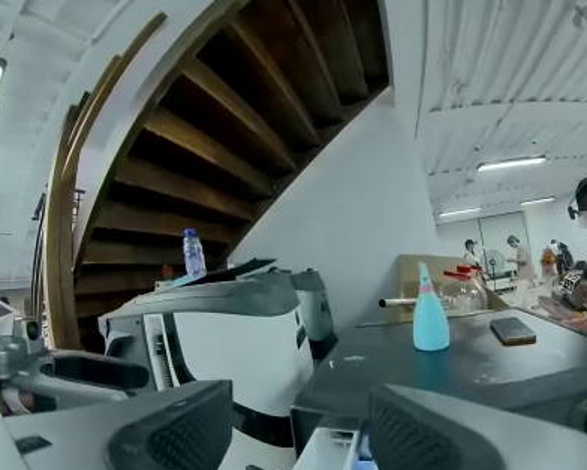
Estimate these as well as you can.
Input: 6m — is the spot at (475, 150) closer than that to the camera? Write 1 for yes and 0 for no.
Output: 1
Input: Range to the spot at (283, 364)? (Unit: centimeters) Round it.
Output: 55cm
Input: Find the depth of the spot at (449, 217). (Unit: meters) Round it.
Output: 5.11m
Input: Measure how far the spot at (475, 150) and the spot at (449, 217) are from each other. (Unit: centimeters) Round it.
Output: 274cm
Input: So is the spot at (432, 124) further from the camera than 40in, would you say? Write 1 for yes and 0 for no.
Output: 1
